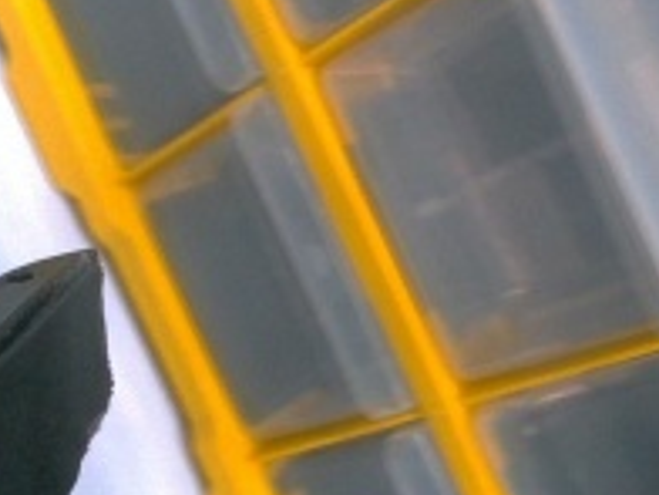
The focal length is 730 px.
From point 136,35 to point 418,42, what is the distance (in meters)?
0.11

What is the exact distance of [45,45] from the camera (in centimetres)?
28.4

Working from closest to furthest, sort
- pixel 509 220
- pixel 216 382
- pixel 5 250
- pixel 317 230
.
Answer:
pixel 509 220, pixel 317 230, pixel 5 250, pixel 216 382

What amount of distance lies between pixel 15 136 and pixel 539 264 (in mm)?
206

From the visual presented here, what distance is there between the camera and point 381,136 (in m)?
0.23

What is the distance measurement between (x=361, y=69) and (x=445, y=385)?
105 millimetres

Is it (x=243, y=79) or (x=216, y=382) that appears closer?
(x=243, y=79)

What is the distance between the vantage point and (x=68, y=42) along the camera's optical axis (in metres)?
0.29

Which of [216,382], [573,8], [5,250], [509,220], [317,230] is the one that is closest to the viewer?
[573,8]

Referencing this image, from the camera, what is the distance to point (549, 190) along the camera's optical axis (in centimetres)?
20.9

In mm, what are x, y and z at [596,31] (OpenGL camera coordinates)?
(70, 56, -191)

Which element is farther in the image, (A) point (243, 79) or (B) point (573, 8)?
(A) point (243, 79)

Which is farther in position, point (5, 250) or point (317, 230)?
point (5, 250)

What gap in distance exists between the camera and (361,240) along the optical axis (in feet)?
0.78

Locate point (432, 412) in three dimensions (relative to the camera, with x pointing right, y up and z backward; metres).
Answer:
(0.034, -0.054, -0.238)

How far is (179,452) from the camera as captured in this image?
0.29 meters

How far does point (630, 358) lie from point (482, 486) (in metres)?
0.07

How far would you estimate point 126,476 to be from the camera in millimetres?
273

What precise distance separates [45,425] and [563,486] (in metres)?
0.19

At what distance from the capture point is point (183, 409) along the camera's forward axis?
0.999 ft

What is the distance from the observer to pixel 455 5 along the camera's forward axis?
0.21 meters

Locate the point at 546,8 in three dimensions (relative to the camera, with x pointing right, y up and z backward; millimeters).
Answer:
(57, 63, -191)

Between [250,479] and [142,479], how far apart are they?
4.1cm
